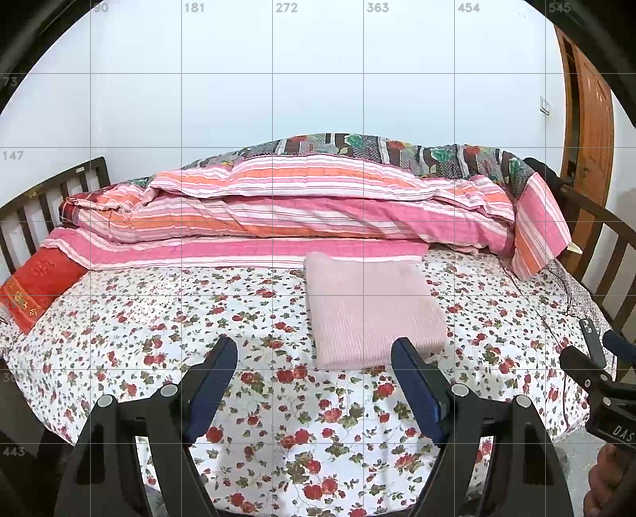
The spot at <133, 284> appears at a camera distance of four hundred eighty millimetres.
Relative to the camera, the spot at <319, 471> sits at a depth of two hundred eighteen millimetres.
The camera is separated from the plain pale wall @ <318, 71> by six hundred millimetres.
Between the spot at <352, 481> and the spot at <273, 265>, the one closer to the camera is the spot at <352, 481>.
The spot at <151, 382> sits two hundred eighty-two millimetres from the camera.
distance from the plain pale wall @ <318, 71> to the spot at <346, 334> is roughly eight hundred six millimetres
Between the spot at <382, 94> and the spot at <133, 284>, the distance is nine hundred nineteen millimetres.
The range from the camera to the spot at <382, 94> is six hundred eighteen millimetres.
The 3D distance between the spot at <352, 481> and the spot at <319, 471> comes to forty-two millimetres.
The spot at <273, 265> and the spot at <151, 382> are three hundred sixty-nine millimetres apart.
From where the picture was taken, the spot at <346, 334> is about three hundred forty millimetres away.
